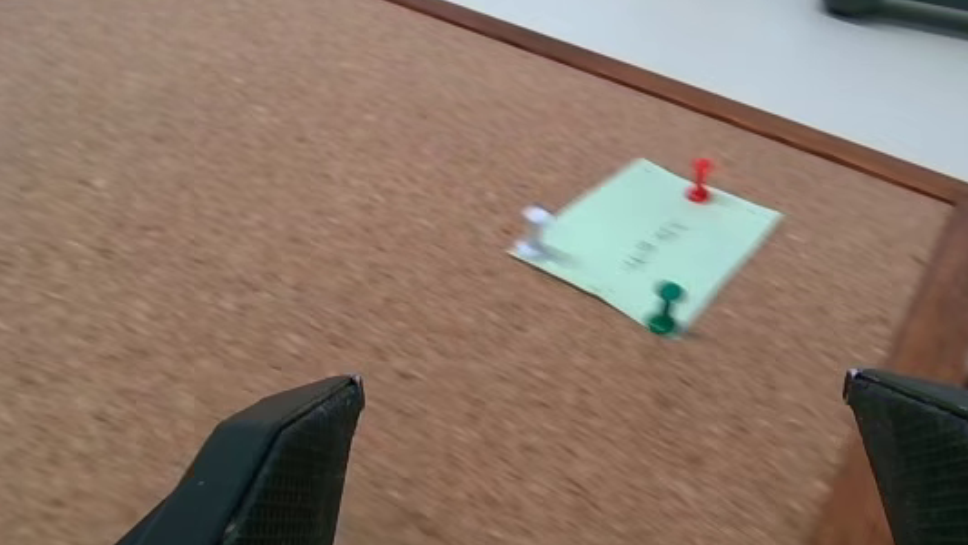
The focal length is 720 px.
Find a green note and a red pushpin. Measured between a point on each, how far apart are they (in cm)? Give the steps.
Green note: at (629, 237), depth ~ 20.3 cm
Red pushpin: at (698, 195), depth ~ 22.5 cm
Difference in the image plane ~ 3.0 cm
Depth difference = 22.5 - 20.3 = 2.2 cm
Straight-line distance = sqrt(difference in the image plane**2 + depth difference**2) = sqrt(3.0**2 + 2.2**2) = 3.7 cm
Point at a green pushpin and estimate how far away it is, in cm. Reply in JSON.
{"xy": [661, 322], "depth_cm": 17.3}
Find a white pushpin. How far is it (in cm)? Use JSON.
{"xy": [536, 215], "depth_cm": 20.5}
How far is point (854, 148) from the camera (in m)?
0.267
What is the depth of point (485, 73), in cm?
28.1
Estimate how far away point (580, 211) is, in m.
0.210
